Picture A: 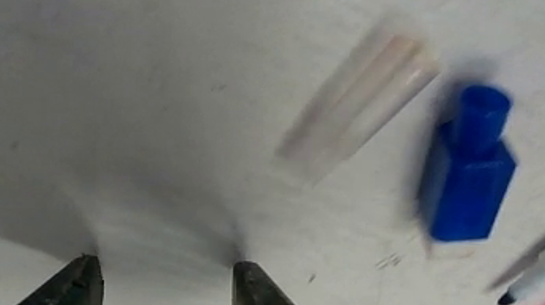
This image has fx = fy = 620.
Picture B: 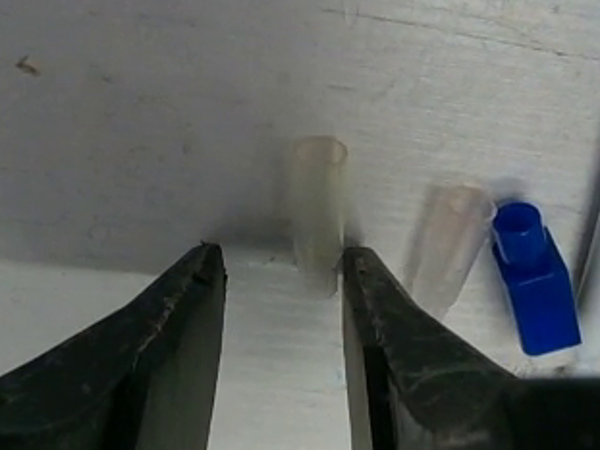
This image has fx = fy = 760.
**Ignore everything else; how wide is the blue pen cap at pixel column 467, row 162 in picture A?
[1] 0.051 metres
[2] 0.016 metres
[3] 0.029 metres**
2

